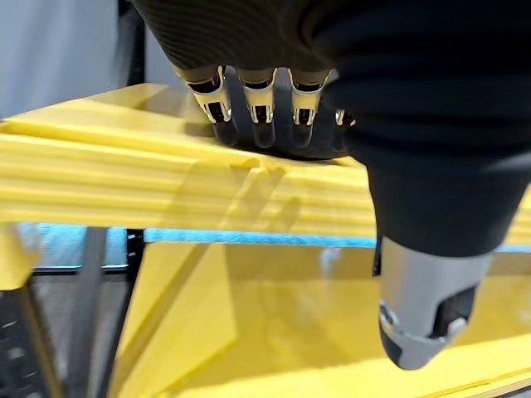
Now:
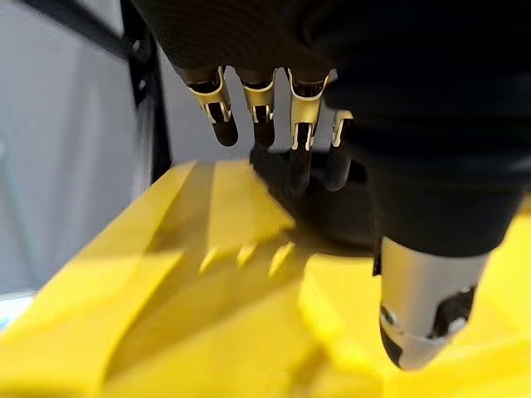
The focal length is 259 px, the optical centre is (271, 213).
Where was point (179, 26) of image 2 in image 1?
on the gripper
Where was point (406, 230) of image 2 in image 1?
on the gripper
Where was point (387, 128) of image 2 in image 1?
on the gripper
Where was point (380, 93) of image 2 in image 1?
on the gripper
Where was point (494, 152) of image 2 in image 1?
on the gripper
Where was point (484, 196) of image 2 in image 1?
on the gripper
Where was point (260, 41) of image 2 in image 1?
on the gripper
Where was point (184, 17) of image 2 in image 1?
on the gripper
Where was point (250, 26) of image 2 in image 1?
on the gripper
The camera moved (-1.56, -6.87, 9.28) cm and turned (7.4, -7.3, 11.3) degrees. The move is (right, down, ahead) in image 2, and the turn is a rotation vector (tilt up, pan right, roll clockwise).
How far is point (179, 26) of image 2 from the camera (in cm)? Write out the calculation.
Match in image 1: it moves with the camera, so can't triangulate
Depth ≈ 7.4 cm
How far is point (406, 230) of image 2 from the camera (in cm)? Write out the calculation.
Match in image 1: it moves with the camera, so can't triangulate
Depth ≈ 5.9 cm
